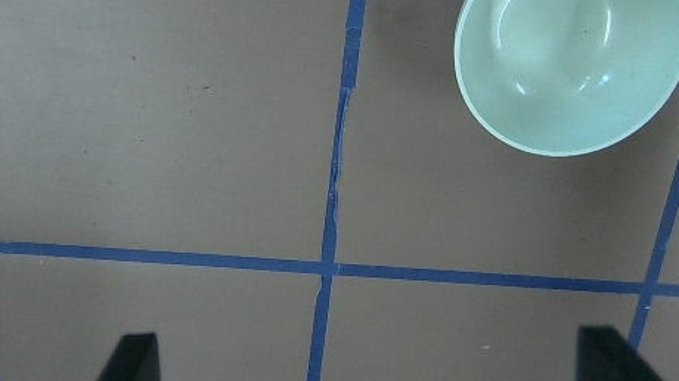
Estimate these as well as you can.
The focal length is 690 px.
For the fingers to point straight at the green bowl at 573,31, how much horizontal and vertical travel is needed?
Options: left 6.0 inches, down 2.7 inches | left 6.0 inches, up 2.7 inches | right 6.0 inches, down 2.7 inches | right 6.0 inches, up 2.7 inches
right 6.0 inches, up 2.7 inches
How far ahead of the fingertips, along the gripper's axis, is the green bowl at 573,31?
Options: 5.8 inches | 3.0 inches | 11.4 inches
11.4 inches
